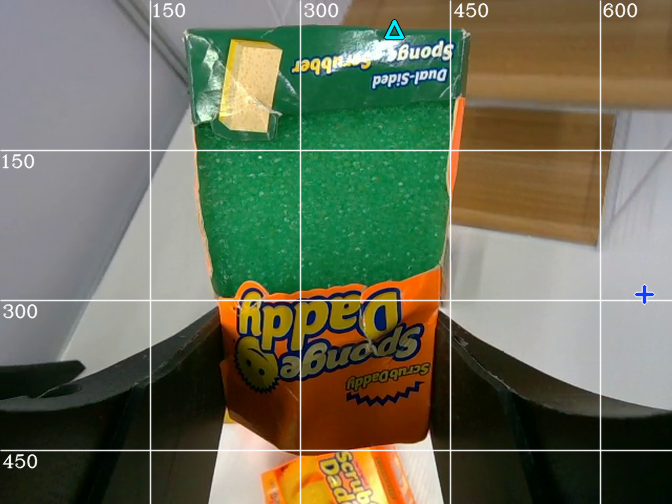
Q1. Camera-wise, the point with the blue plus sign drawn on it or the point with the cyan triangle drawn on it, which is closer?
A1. For the point with the blue plus sign drawn on it versus the point with the cyan triangle drawn on it, closer to the camera is the point with the cyan triangle drawn on it.

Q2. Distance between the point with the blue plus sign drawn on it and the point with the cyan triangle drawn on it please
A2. Between the point with the blue plus sign drawn on it and the point with the cyan triangle drawn on it, the distance is 50.0 centimeters.

